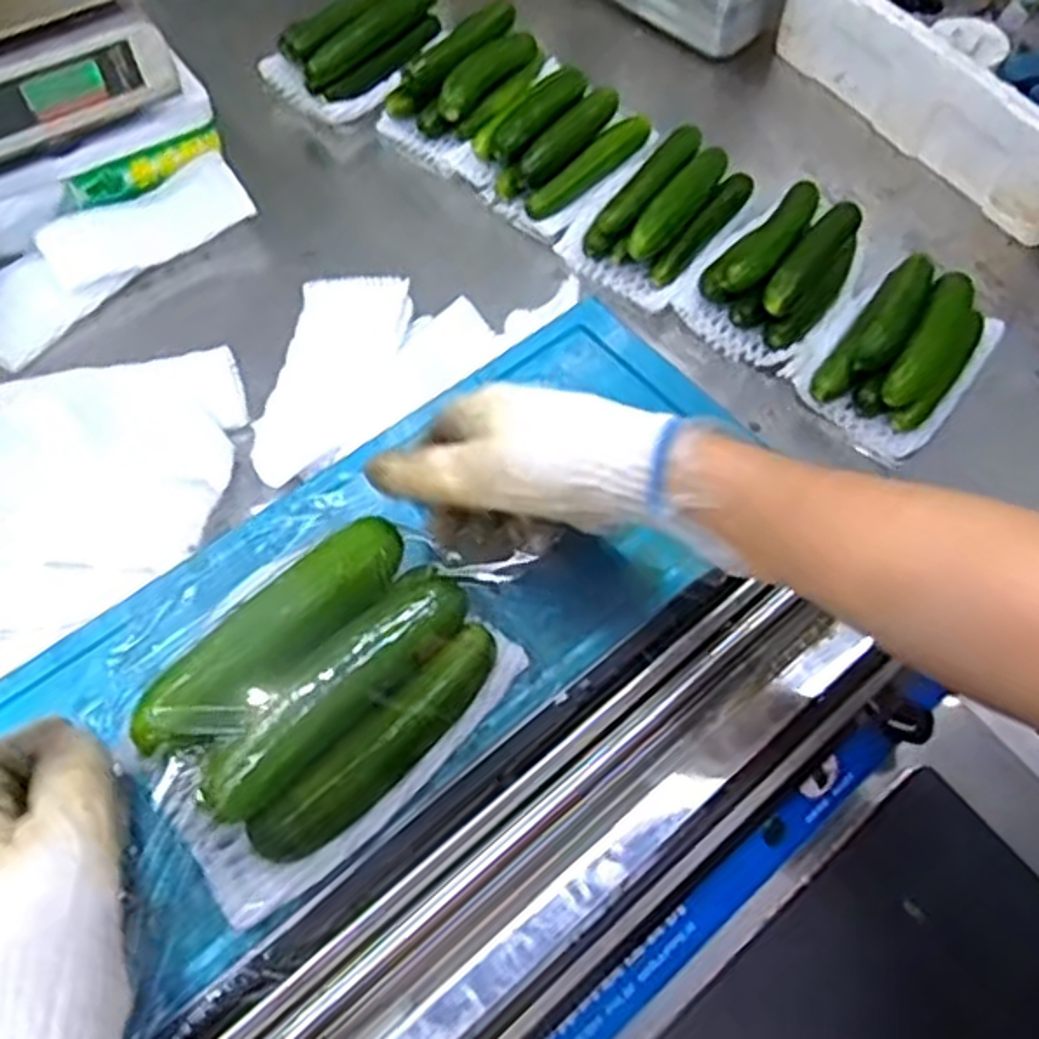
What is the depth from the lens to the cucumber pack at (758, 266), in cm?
79.4
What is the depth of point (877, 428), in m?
0.727
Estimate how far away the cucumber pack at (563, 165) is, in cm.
86.5
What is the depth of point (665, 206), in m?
0.799
